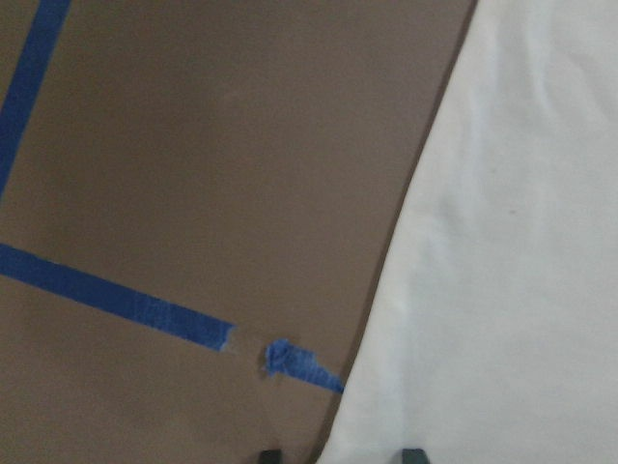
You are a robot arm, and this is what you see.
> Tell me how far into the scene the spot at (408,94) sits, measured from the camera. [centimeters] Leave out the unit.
15.1
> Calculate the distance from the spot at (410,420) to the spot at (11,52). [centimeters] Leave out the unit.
18.4
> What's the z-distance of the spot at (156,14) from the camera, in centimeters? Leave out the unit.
15.2
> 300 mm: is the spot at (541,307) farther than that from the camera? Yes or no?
no
